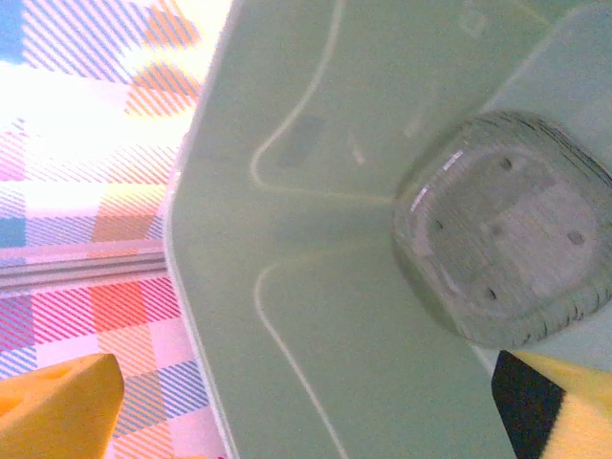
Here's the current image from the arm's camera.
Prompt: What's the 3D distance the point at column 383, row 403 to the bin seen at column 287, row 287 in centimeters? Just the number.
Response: 9.1

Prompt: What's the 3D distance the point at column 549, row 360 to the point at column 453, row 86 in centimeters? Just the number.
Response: 20.9

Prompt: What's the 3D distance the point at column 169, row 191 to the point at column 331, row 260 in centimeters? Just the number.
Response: 12.3

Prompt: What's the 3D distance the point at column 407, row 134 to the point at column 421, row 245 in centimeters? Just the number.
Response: 8.8

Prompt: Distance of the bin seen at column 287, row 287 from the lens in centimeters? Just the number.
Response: 24.6

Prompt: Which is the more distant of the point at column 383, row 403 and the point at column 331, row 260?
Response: point at column 331, row 260

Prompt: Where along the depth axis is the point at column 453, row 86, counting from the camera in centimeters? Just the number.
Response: 24.5

